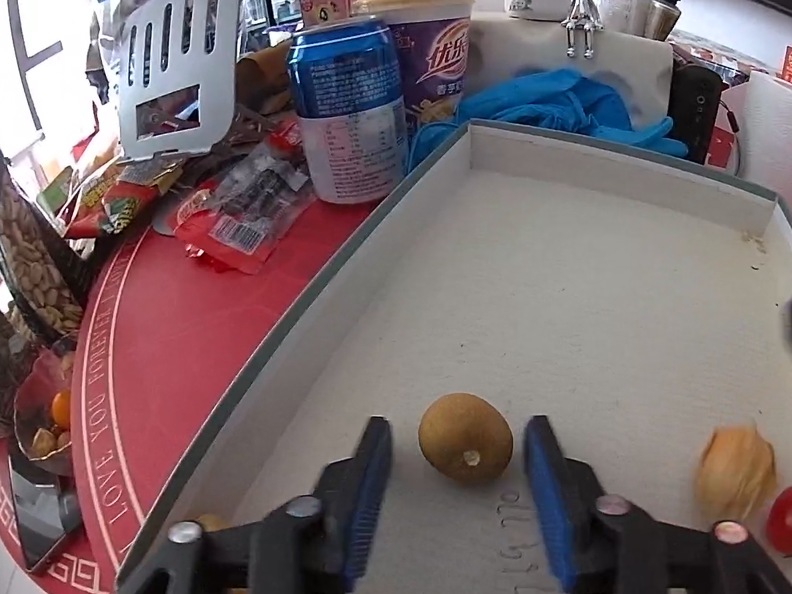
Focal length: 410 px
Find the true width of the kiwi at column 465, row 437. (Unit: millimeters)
29 mm.
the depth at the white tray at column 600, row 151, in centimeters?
22.3 cm.
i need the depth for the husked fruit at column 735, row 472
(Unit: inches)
3.9 in.
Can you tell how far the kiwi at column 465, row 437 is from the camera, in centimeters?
10.9 cm.
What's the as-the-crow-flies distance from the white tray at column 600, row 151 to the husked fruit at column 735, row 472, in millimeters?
195 mm.
